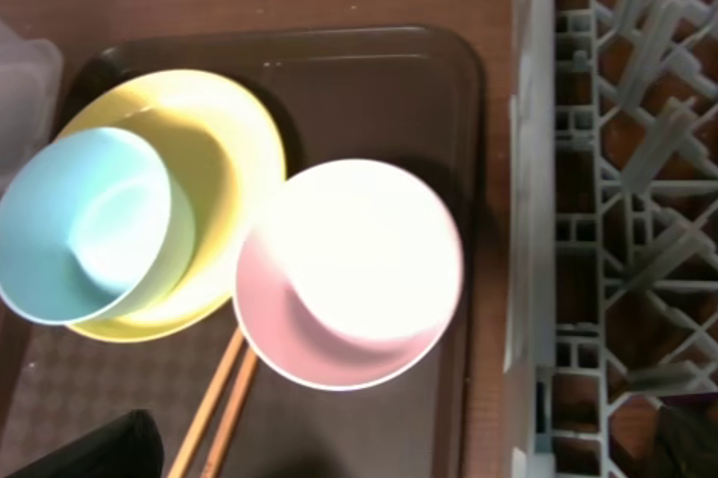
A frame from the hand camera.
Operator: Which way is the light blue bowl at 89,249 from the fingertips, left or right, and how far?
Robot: left 20.6cm
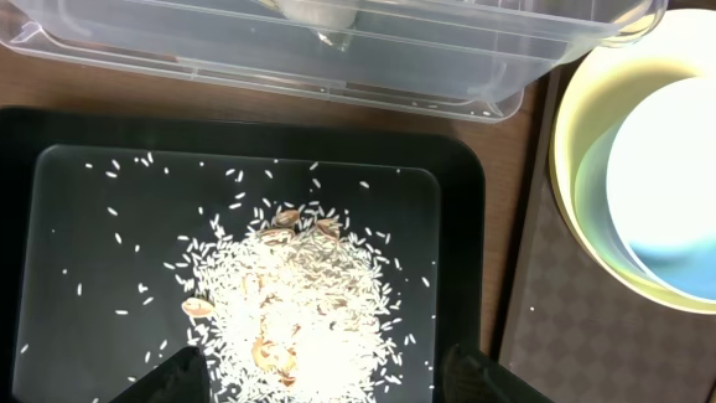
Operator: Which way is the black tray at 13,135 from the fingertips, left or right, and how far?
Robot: left 16.8cm
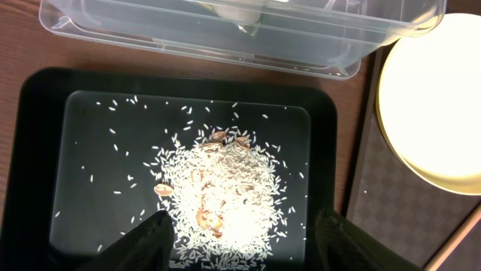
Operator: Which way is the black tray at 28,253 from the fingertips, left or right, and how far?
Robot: left 18.7cm
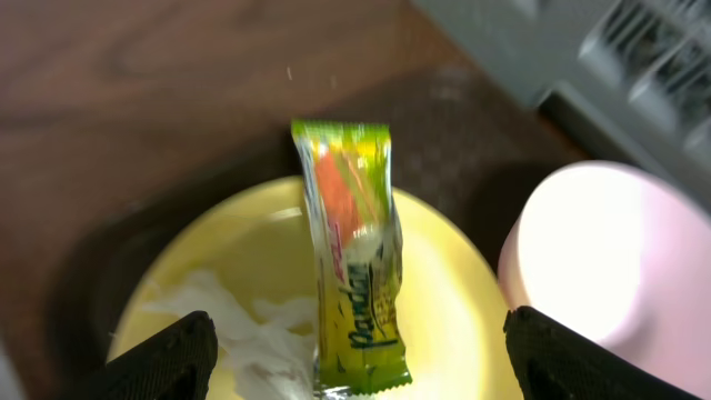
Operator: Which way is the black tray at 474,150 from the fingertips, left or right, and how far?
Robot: right 8.1cm
